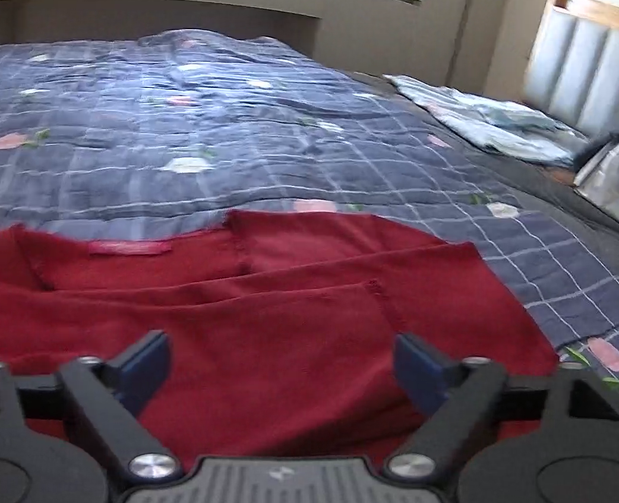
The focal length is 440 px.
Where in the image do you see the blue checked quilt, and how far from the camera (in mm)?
(158,129), 530 mm

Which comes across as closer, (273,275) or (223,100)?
(273,275)

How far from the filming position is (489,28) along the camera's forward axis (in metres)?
1.943

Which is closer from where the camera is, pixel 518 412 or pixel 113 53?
pixel 518 412

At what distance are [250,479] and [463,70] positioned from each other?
235.0 cm

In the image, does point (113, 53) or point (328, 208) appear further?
point (113, 53)

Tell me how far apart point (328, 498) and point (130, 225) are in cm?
32.3

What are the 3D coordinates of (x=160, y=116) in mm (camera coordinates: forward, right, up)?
(571, -208, 188)

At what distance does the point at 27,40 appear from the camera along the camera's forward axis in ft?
4.831

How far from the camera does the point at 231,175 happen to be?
1.416 ft

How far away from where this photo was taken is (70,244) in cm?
27.5

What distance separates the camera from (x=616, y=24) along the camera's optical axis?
3.803 feet

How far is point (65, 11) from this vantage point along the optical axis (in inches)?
56.22

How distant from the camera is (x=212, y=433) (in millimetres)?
183

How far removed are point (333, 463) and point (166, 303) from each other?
20.8 centimetres

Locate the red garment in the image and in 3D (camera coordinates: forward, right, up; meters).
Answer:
[171, 313], at (0.237, -0.076, -0.035)

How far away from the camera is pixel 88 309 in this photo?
21.7 centimetres

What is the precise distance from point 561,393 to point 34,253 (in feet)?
0.963

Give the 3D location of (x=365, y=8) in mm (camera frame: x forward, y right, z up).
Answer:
(1708, 256, 1058)
